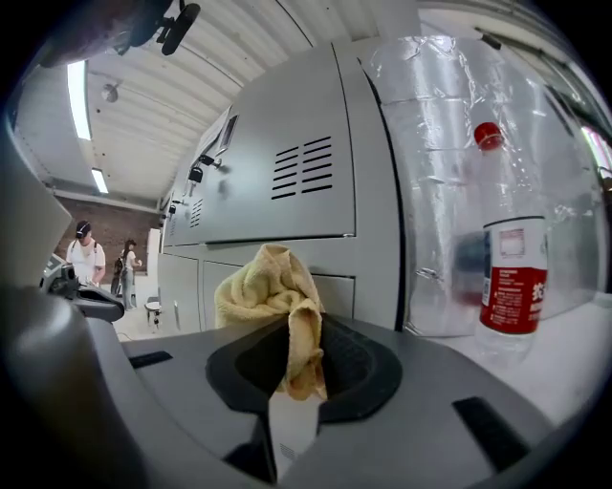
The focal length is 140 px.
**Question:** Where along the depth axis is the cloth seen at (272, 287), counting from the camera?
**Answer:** 111 millimeters.

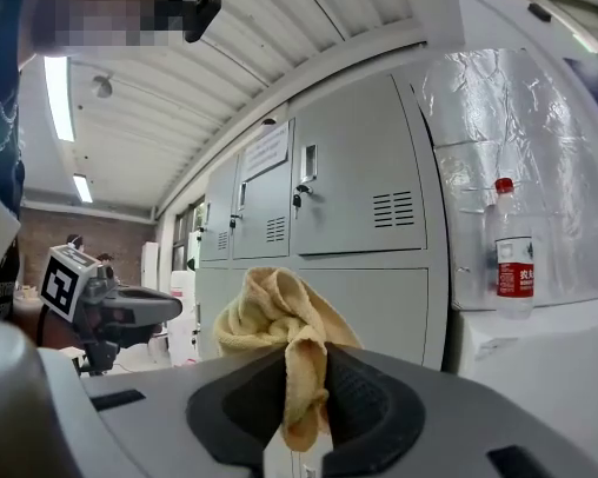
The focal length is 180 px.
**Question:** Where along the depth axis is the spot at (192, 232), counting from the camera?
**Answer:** 3112 millimeters.

